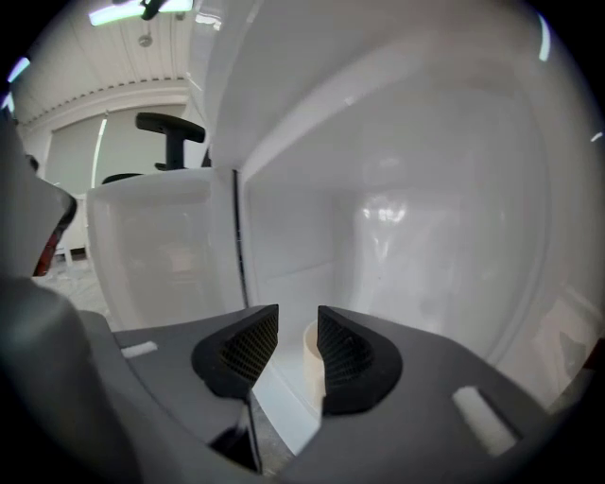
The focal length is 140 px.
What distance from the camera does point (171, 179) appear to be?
16.8cm

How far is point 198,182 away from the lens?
0.619 feet

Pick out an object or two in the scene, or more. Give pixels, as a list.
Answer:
- cup (310,354)

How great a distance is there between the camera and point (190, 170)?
17.6 centimetres
